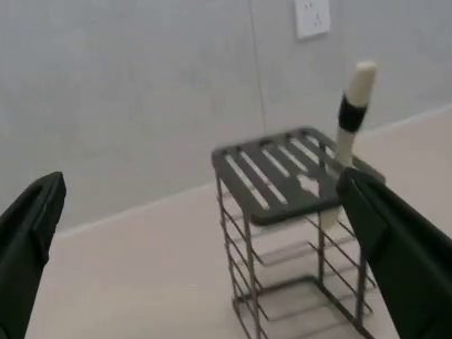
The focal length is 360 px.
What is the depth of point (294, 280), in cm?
45.5
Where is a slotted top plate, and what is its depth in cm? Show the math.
Location: (269, 167)
Edges: (228, 190), (337, 163)
Span in pixels = √((337 − 228)² + (190 − 163)²) = 112 px
Physical span ≈ 8.9 cm
Distance = focal length × physical span / span in pixels = 360 × 8.9 / 112 = 28.6 cm
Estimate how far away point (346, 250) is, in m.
0.487
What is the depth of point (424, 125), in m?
0.822
